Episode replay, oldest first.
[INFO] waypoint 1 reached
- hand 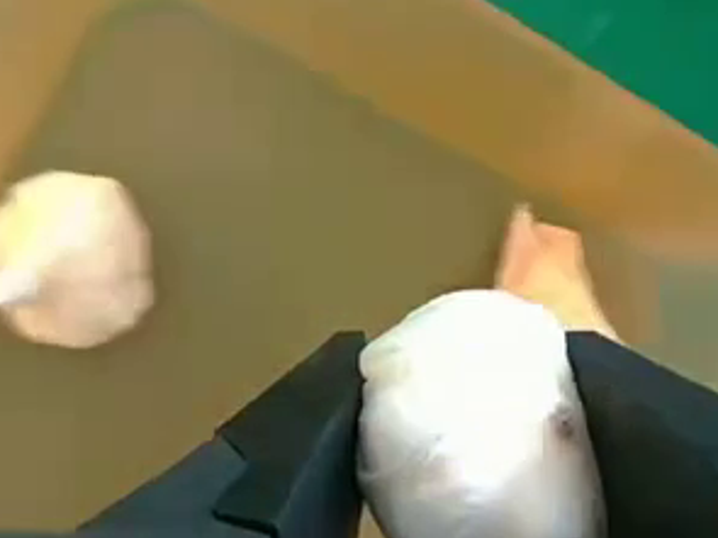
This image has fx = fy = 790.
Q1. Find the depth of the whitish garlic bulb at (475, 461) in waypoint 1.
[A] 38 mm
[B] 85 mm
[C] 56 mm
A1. [B]

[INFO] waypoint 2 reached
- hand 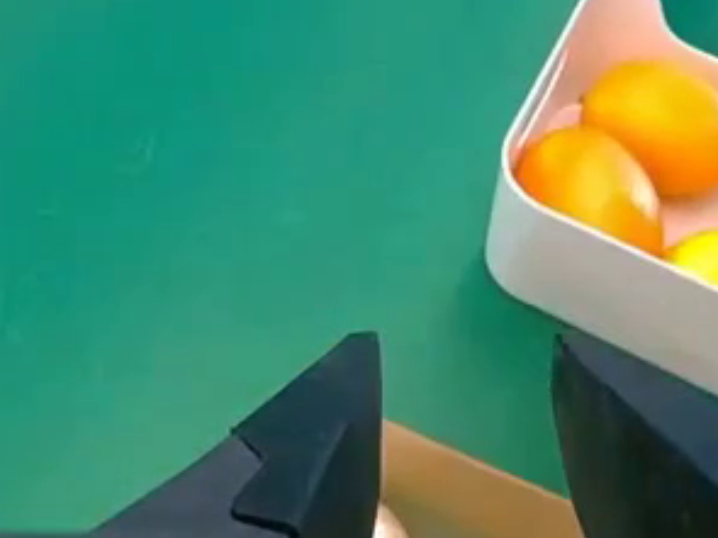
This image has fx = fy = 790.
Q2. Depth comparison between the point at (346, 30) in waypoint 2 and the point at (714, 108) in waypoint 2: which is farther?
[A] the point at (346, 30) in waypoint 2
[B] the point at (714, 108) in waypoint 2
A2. [A]

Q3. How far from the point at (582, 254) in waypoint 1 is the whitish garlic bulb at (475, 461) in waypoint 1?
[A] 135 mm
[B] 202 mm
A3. [A]

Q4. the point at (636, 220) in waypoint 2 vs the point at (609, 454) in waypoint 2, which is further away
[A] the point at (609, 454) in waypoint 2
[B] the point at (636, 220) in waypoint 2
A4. [B]

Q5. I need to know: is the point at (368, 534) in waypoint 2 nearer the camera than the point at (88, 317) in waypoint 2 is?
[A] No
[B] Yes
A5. [B]

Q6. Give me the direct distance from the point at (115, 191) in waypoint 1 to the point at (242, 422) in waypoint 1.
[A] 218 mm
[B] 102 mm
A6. [B]

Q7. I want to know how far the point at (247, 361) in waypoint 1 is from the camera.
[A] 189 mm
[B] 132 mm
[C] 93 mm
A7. [A]

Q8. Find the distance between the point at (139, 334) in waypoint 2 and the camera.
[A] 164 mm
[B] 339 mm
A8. [B]

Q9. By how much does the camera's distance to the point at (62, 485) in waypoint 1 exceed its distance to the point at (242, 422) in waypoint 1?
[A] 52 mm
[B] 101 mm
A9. [B]

